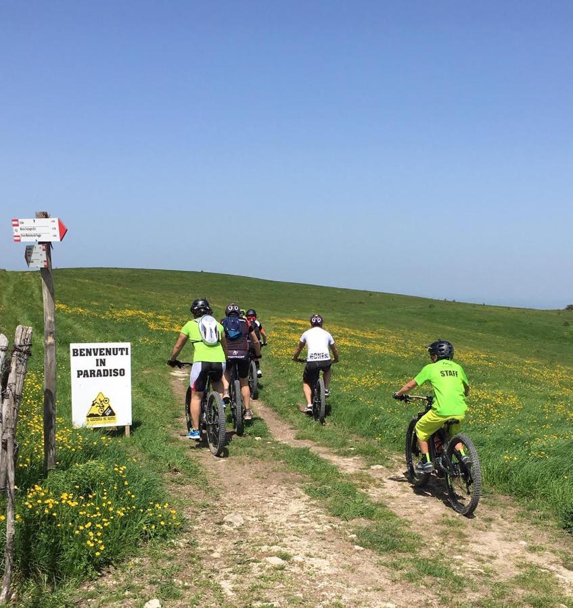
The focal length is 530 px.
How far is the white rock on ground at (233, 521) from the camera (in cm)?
673.8
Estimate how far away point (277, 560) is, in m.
5.61
